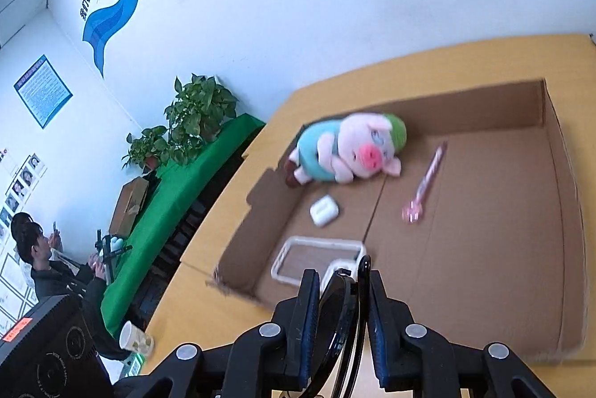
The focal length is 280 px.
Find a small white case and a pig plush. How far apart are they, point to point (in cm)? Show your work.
Small white case: at (323, 210), depth: about 41.5 cm
Pig plush: at (351, 152), depth: about 39.7 cm
Gap in the image plane: about 9.5 cm
Depth gap = 41.5 - 39.7 = 1.8 cm
Straight-line distance = sqrt(gap in the image plane^2 + depth gap^2) = sqrt(9.5^2 + 1.8^2) = 9.7 cm
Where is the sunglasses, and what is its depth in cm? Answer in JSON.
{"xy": [342, 326], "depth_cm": 9.6}
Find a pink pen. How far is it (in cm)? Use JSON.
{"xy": [425, 184], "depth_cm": 36.3}
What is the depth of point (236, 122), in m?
1.216
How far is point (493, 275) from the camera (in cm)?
24.6
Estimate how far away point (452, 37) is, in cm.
63.3
